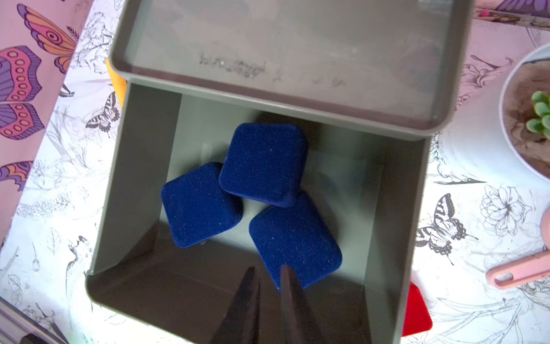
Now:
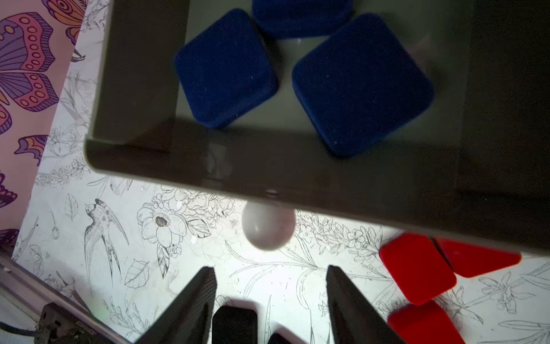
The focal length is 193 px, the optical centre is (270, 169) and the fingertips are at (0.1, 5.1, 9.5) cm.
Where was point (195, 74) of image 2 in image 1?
[177, 210]
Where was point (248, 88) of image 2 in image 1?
[216, 230]
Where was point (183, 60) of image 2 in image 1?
[168, 196]
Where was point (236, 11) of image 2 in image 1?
[211, 167]
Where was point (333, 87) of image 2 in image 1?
[276, 247]
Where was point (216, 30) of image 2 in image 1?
[195, 178]
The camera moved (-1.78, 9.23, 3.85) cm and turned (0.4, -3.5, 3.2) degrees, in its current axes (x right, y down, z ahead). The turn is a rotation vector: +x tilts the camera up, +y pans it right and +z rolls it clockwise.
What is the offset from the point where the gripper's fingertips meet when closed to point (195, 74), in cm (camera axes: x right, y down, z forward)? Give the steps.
Match in image 1: (177, 210)
Lens distortion: small
Corrected for the turn = (177, 210) rotated by (-0.4, 3.5, -3.2) degrees = (193, 215)
Shift in y = 215 - 74 = 141 px
Pixels from centre = 215 - 169 = 46 px
Depth = (focal length · move down - pixels from centre · move ahead) / shift = (193 · 9.23 - 46 · 3.85) / 141 = (1781.39 - 177.1) / 141 = 1604.29 / 141 = 11.4 cm
Right of the camera ≈ -4.4 cm
Down from the camera ≈ -5.1 cm
Offset = (right, down, depth) - fingertips = (-4.4, -5.1, 11.4) - (0.1, 5.1, 9.5) = (-4.5, -10.2, 1.9) cm
Between the fingers? no
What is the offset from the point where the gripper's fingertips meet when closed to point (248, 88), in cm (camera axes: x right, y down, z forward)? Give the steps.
Match in image 1: (216, 230)
Lens distortion: small
Corrected for the turn = (216, 230) rotated by (-0.4, 3.5, -3.2) degrees = (232, 233)
Shift in y = 233 - 88 = 145 px
Pixels from centre = 233 - 169 = 64 px
Depth = (focal length · move down - pixels from centre · move ahead) / shift = (193 · 9.23 - 64 · 3.85) / 145 = (1781.39 - 246.4) / 145 = 1534.99 / 145 = 10.6 cm
Right of the camera ≈ -1.2 cm
Down from the camera ≈ -4.1 cm
Offset = (right, down, depth) - fingertips = (-1.2, -4.1, 10.6) - (0.1, 5.1, 9.5) = (-1.3, -9.2, 1.1) cm
Between the fingers? no
